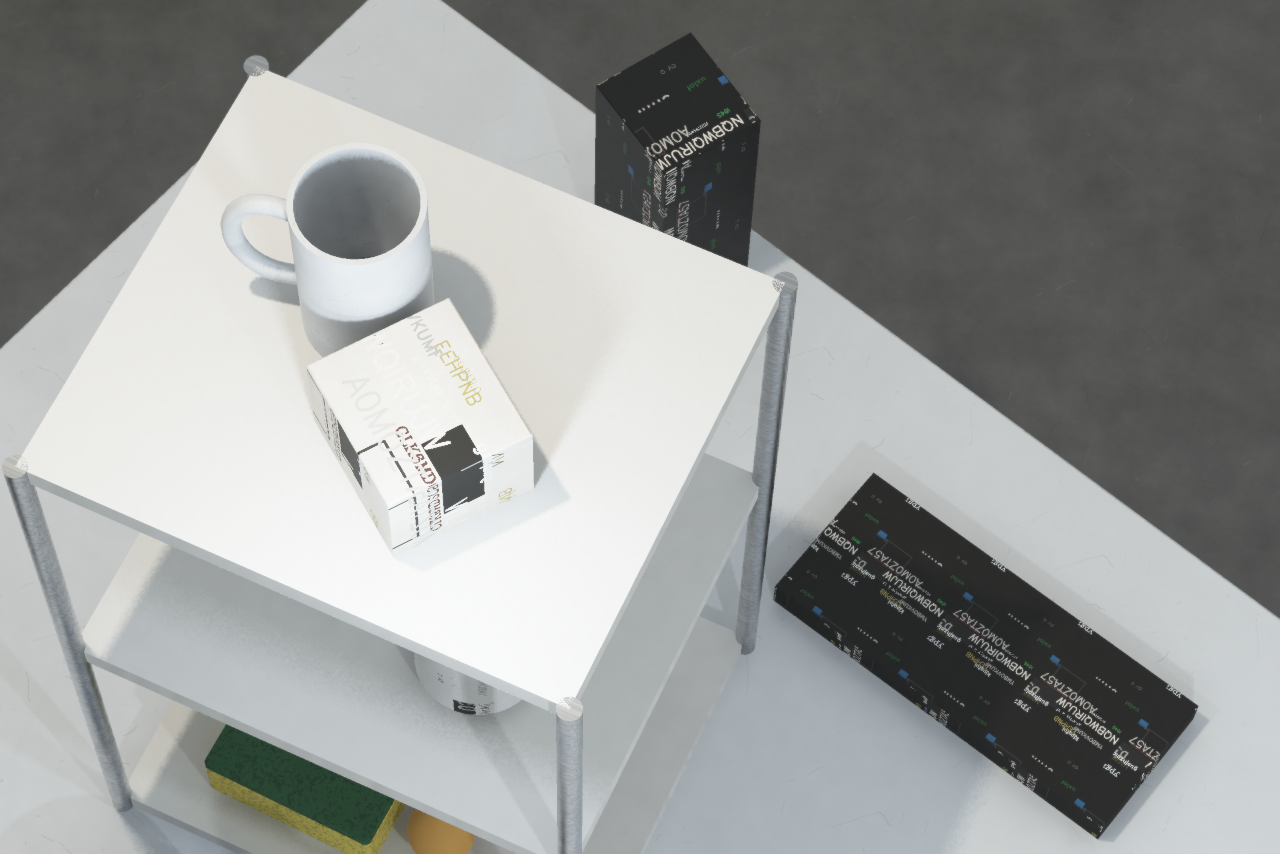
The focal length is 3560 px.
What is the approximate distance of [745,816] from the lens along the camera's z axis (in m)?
2.124

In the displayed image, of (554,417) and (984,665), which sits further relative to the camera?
(984,665)

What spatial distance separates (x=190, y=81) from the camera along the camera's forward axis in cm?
307.6

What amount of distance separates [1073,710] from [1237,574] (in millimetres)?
787

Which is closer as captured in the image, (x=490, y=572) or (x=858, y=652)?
(x=490, y=572)

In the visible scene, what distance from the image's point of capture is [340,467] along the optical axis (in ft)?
5.615

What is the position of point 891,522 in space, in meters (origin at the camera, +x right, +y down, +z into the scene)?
(0.154, 0.059, 2.186)

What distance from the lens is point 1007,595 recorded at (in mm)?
2166

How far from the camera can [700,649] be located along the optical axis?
2.156 m

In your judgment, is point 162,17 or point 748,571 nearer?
point 748,571

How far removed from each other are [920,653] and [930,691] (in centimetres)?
2.5

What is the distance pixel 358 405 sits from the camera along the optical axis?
5.446 feet

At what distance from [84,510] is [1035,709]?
1.957 ft

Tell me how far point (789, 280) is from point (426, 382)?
205 mm

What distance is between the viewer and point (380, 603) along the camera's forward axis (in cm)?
168.0

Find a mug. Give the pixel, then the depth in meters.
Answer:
[346,223], 1.725 meters

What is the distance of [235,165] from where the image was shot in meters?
1.785

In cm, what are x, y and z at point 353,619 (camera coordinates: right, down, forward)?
(-13.5, 9.1, 168.3)
